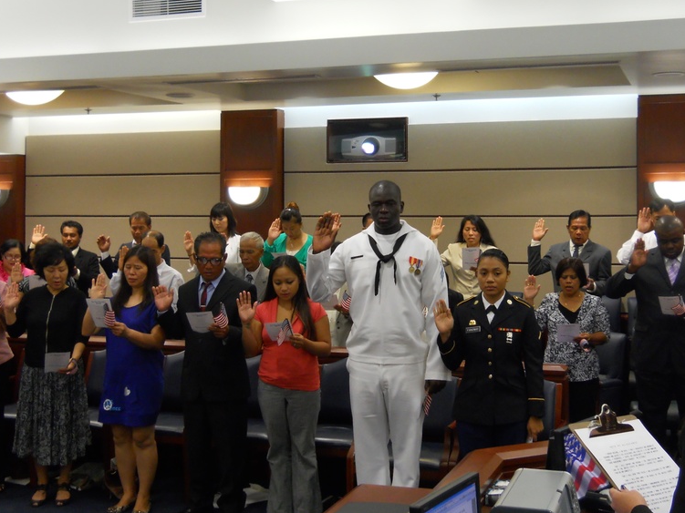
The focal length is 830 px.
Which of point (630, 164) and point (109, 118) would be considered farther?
point (109, 118)

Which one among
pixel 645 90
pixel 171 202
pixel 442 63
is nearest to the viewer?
pixel 442 63

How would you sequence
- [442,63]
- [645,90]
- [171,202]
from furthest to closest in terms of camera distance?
[171,202] → [645,90] → [442,63]

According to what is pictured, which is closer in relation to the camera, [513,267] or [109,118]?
[513,267]

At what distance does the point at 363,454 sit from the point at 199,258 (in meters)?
1.42

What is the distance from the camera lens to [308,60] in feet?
19.4

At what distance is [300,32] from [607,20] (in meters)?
2.20

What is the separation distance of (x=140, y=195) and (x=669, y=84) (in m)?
5.42

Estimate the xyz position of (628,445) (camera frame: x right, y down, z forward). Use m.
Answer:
(0.72, 0.48, 2.08)

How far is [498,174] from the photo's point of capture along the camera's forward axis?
780cm

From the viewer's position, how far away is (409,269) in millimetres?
3826

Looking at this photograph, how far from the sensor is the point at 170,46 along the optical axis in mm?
6545

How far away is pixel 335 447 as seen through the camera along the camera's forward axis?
4653mm

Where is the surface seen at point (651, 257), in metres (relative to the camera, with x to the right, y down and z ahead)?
(1.78, 0.01, 4.72)

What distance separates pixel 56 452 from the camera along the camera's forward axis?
4.91 m

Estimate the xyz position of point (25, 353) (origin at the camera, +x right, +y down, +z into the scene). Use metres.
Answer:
(-1.92, 0.58, 5.15)

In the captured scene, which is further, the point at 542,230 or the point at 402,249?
the point at 542,230

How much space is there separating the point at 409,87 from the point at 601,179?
1970 mm

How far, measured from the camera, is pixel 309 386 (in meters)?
4.36

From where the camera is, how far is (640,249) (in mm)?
4629

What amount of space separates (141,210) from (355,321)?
18.6ft

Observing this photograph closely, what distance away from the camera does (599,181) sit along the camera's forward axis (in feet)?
24.5

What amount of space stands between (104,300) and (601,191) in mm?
4748
